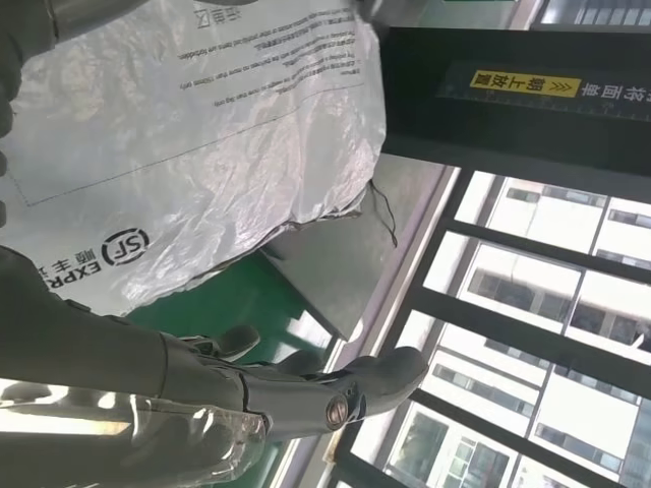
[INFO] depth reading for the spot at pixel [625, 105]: 38.0 cm
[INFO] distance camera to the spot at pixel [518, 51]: 44.5 cm
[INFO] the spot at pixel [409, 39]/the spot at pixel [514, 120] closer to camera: The spot at pixel [514, 120]
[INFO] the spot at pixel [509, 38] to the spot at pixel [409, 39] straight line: 10.6 cm
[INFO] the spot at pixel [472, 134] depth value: 41.9 cm
